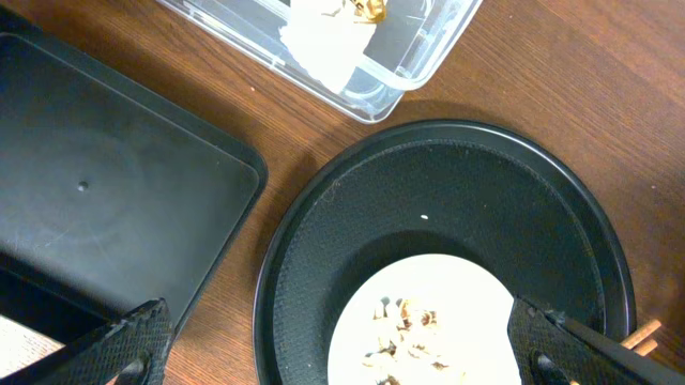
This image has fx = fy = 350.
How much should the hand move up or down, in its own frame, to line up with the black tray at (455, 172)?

59 millimetres down

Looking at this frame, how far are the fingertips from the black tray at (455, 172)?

276 millimetres

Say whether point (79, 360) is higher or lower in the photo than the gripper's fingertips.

lower

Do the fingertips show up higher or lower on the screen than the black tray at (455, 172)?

lower

